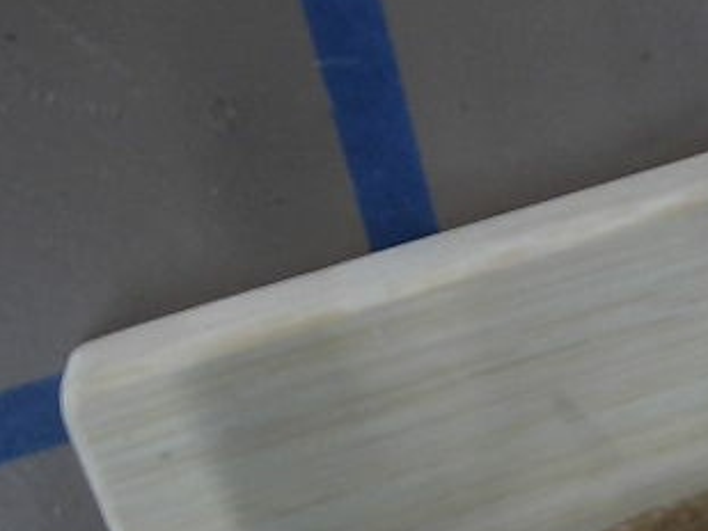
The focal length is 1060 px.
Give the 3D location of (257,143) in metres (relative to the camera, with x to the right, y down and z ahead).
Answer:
(-0.012, -0.016, 0.143)

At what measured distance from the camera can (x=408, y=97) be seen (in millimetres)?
144

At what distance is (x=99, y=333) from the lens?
0.479 feet

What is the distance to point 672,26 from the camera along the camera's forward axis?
14.6 centimetres

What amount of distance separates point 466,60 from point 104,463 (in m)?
0.07

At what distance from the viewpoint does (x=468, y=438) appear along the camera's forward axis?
0.466 ft

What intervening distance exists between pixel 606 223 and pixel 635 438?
1.23 inches

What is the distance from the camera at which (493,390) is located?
0.462 ft

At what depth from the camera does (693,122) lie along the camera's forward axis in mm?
150

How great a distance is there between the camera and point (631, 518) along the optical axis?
5.84 inches

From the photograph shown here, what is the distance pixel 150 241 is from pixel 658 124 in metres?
0.07

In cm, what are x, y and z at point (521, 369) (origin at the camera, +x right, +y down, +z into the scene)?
(2.2, 1.4, 14.1)

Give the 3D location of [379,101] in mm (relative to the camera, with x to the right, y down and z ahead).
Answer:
(3, -22, 143)

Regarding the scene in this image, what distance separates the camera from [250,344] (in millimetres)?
137

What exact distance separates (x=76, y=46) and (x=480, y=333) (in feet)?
0.20

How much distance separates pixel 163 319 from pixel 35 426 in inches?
0.93

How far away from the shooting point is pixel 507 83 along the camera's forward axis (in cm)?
14.5

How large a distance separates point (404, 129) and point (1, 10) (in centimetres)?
5.1
